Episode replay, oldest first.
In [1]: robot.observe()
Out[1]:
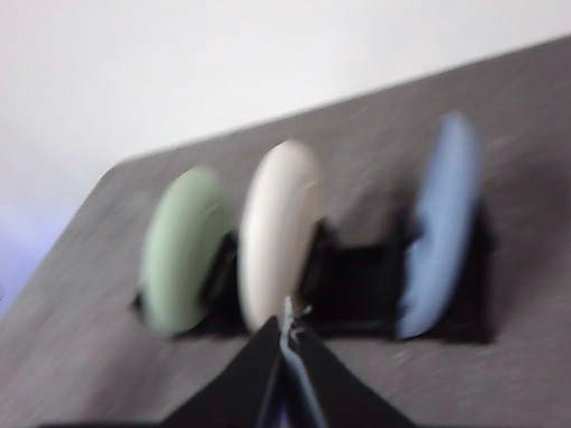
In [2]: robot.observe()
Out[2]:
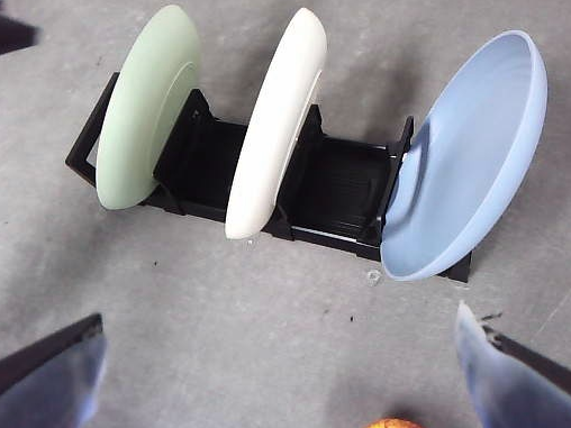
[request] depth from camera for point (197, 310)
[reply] about 49.7 centimetres
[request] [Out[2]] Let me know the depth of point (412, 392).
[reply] about 10.4 centimetres
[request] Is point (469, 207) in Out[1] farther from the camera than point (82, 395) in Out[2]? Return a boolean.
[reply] true
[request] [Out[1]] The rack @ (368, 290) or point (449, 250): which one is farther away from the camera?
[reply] the rack @ (368, 290)
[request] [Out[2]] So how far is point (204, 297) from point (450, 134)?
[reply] about 27.9 centimetres
